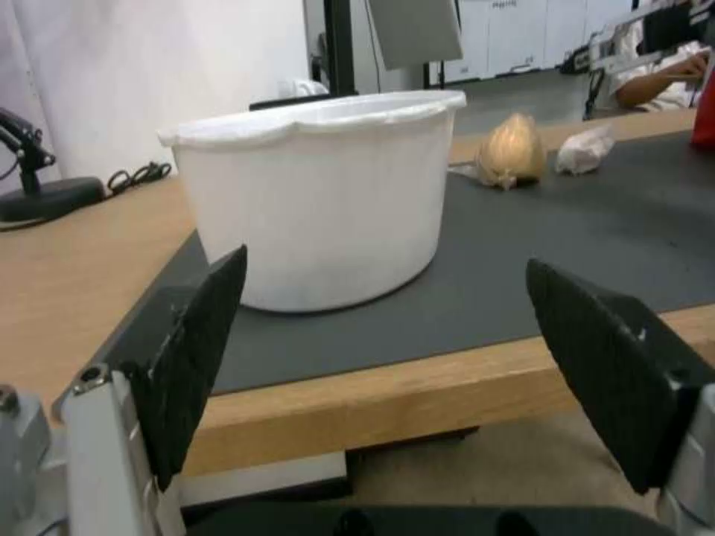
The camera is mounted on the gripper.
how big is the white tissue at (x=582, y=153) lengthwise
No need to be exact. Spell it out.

three inches

